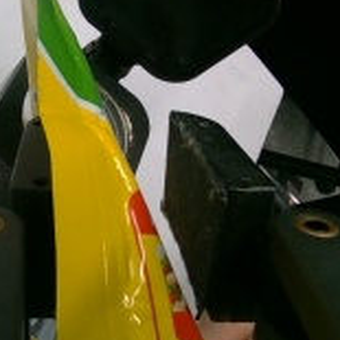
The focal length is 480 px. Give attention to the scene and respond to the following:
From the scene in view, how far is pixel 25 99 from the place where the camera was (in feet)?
0.647

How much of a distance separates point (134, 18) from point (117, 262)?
0.169 m

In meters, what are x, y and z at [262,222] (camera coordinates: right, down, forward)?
(0.015, 0.009, 0.086)

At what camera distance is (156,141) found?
363 mm

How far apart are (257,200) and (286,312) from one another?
0.018 metres

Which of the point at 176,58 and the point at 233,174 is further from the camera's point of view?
the point at 176,58

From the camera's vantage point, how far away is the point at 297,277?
0.072 m

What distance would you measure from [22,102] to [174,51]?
0.079 metres

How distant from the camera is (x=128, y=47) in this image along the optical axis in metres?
0.236

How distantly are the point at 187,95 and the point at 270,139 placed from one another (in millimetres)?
1219

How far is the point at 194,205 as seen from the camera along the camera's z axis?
0.320ft

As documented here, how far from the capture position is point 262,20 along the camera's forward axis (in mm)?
214

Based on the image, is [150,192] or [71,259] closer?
[71,259]

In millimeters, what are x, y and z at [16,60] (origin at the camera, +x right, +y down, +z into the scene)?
(-100, -72, 297)

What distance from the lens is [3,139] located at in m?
0.190

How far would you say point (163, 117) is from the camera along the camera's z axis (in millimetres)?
374

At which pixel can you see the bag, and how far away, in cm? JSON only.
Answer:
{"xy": [90, 244], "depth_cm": 7.9}

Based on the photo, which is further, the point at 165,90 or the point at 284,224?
the point at 165,90
